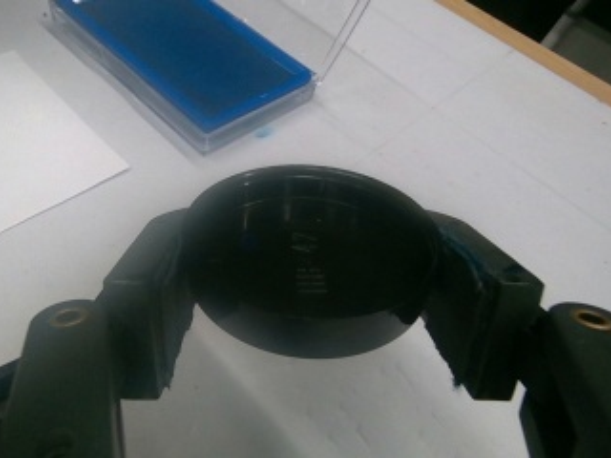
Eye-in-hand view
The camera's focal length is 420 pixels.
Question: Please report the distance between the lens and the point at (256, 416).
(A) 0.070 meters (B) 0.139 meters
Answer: (B) 0.139 meters

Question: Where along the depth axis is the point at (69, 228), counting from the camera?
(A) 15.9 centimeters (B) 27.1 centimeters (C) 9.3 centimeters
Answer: (A) 15.9 centimeters

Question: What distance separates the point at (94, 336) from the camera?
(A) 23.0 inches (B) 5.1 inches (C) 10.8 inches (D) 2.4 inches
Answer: (D) 2.4 inches

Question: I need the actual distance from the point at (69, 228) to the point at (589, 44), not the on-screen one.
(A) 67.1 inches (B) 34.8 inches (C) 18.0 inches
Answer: (A) 67.1 inches

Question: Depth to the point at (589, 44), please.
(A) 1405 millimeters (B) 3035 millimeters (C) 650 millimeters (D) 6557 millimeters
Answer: (A) 1405 millimeters

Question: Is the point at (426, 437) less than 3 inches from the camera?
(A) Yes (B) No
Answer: (B) No

